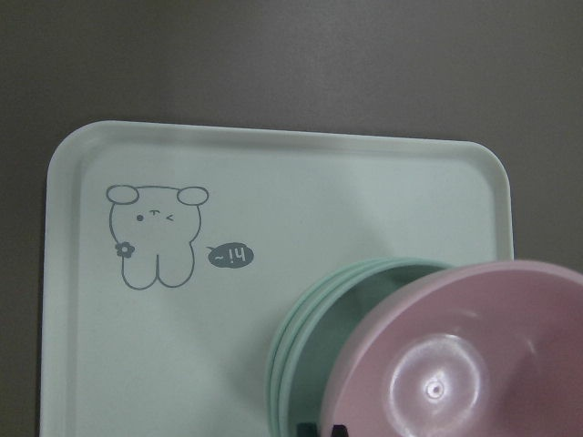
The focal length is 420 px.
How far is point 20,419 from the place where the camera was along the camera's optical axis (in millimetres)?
231

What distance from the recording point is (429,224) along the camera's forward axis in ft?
1.00

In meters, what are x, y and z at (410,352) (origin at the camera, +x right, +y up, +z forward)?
(0.060, -0.067, 0.215)

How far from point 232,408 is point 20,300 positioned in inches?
5.41

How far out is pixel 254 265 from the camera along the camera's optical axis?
271 mm

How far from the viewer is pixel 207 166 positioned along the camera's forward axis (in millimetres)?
269

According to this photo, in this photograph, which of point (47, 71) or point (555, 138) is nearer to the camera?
point (47, 71)

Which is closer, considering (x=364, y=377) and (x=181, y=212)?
(x=364, y=377)

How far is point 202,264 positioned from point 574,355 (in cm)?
20.2

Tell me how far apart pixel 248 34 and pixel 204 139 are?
0.263ft

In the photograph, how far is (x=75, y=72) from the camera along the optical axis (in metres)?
0.26

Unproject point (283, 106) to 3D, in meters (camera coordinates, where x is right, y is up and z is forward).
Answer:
(-0.006, 0.077, 0.287)

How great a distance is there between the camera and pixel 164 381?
0.25 m

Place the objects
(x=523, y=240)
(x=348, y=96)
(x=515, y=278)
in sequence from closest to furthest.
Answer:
1. (x=515, y=278)
2. (x=348, y=96)
3. (x=523, y=240)

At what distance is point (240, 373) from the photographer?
0.862 feet

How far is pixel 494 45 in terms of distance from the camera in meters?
0.34

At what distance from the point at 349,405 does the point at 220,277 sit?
0.11 m

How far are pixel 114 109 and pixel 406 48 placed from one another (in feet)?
0.69

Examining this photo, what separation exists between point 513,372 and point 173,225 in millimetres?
205

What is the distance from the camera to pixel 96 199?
9.88 inches

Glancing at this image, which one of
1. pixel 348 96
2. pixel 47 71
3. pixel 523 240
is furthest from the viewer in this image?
pixel 523 240

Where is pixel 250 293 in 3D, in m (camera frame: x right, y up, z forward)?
(-0.026, -0.046, 0.269)
